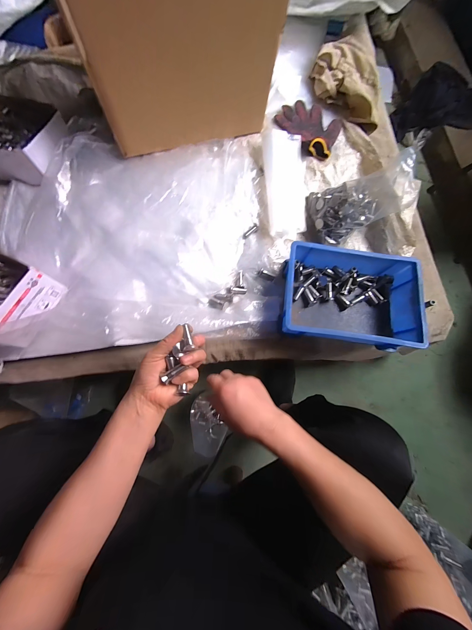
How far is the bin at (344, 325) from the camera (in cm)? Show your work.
Endpoints: (284, 288), (425, 309)
Real size ≈ 27.2 cm
Size in the image = √((425 − 284)² + (309 − 288)²) = 143 px
Focal length ≈ 230 px
Distance = focal length × real size / size in the image = 230 × 27.2 / 143 = 43.7 cm
